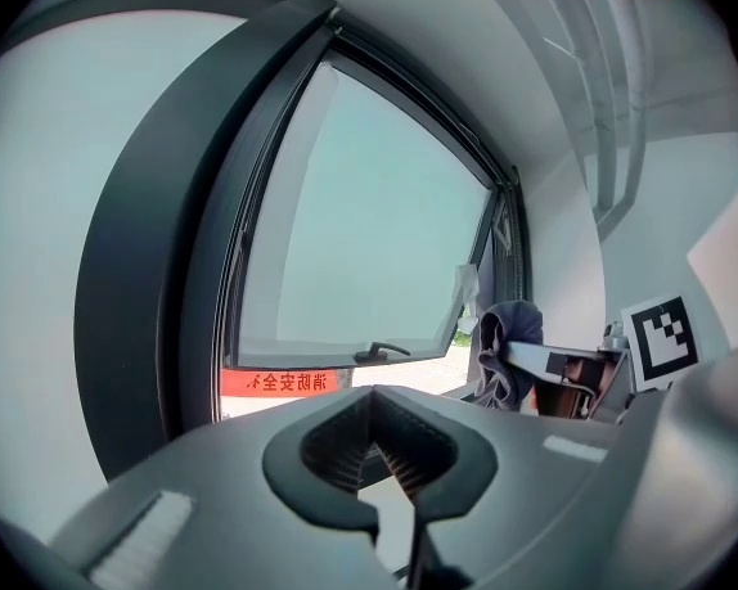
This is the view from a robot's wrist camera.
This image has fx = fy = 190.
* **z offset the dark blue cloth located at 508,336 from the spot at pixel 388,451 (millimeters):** 96
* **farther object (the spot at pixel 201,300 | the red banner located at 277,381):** red banner located at 277,381
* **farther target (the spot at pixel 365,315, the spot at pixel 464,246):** spot at pixel 464,246
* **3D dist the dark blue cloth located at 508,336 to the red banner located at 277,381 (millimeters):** 4158
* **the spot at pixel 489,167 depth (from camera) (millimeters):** 553
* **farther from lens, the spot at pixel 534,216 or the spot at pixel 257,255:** spot at pixel 534,216
